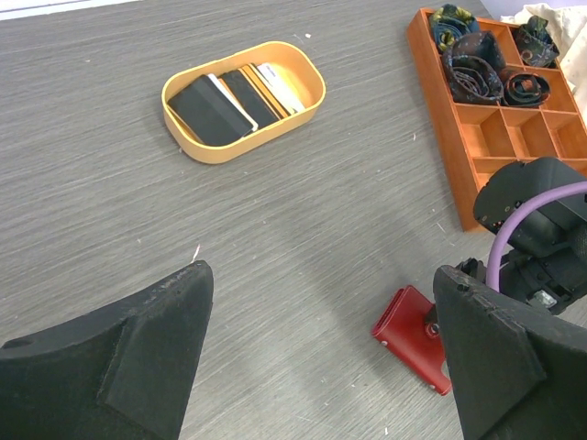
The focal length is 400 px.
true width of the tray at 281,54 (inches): 4.4
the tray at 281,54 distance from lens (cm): 50.0
